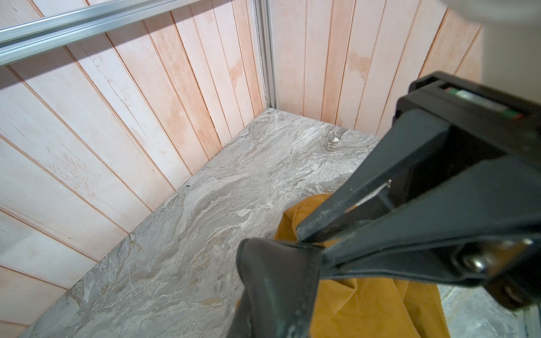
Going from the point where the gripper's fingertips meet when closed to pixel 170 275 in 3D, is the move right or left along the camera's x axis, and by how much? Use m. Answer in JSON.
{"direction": "left", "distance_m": 0.196}

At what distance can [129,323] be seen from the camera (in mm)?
347

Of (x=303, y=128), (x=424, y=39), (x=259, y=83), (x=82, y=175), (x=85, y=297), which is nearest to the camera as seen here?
(x=82, y=175)

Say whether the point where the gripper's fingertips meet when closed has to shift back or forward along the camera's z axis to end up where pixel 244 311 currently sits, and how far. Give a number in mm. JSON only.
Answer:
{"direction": "back", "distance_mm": 29}

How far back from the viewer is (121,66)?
0.354m

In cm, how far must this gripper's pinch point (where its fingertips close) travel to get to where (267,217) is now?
35.3

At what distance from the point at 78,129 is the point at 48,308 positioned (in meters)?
0.346

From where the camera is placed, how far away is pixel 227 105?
0.590 metres

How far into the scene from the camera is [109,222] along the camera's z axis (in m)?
0.420

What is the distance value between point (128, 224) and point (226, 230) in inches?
9.47

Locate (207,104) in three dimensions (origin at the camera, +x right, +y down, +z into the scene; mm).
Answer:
(-161, -180, 529)

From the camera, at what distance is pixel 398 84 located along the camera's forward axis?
501mm

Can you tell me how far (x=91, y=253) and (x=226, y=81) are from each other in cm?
51.5

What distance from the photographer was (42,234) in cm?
33.3

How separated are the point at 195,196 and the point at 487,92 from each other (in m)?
0.525

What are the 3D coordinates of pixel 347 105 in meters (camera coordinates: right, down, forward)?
(0.262, -0.203, 0.608)

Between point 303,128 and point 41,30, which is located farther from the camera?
point 303,128

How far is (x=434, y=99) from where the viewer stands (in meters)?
0.091

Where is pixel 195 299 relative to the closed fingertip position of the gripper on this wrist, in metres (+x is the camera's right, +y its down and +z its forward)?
(-0.133, 0.173, 0.263)

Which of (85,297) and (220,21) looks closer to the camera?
(85,297)

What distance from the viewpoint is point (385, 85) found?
1.697 ft

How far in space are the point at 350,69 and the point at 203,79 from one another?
1.341 feet

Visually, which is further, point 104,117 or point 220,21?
point 220,21

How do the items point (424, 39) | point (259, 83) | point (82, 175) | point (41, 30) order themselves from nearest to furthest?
point (41, 30), point (82, 175), point (424, 39), point (259, 83)

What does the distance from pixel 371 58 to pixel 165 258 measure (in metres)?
0.683

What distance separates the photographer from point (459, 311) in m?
0.298

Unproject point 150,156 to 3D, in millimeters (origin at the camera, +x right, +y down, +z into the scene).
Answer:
(-273, -37, 450)
